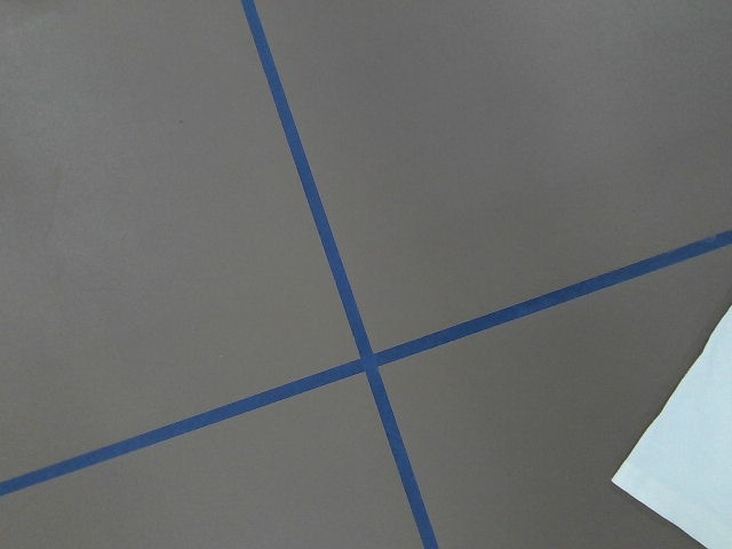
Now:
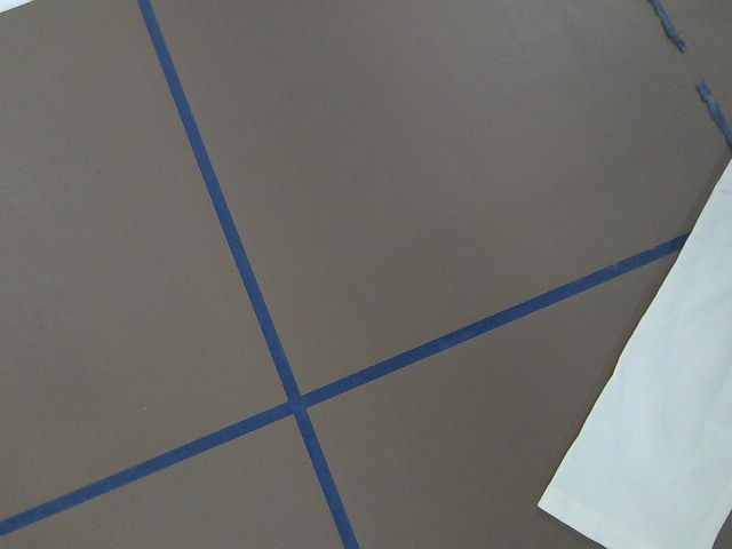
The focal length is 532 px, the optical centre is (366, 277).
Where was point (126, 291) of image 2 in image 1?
[205, 240]
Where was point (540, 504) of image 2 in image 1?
[614, 480]
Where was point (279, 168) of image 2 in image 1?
[360, 123]
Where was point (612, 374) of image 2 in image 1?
[701, 353]
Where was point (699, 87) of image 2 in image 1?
out of view
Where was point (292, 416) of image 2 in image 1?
[363, 373]
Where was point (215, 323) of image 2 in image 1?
[291, 276]
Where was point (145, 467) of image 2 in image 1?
[219, 413]
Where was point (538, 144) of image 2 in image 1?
[635, 106]
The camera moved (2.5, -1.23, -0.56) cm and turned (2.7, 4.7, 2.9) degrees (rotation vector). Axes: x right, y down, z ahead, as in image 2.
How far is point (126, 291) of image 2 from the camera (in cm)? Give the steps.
Same point in image 1: (205, 240)
Lens distortion: small
With the camera's turn undone = (205, 240) rotated by (-2.7, -4.7, -2.9) degrees = (155, 274)
Parallax in x = 155 − 126 = 29 px
Pixels from centre = 155 − 366 = -211 px
Depth = (focal length × move right − pixels from centre × move ahead) / parallax = (532 × 2.5 − (-211) × (-0.56)) / 29 = (1330 − 118.16) / 29 = 1211.84 / 29 = 41.8 cm
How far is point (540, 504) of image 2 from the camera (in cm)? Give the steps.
Same point in image 1: (614, 480)
Lens distortion: small
With the camera's turn undone = (614, 480) rotated by (-2.7, -4.7, -2.9) degrees = (577, 490)
Parallax in x = 577 − 540 = 37 px
Pixels from centre = 577 − 366 = 211 px
Depth = (focal length × move right − pixels from centre × move ahead) / parallax = (532 × 2.5 − 211 × (-0.56)) / 37 = (1330 − (-118.16)) / 37 = 1448.16 / 37 = 39.1 cm
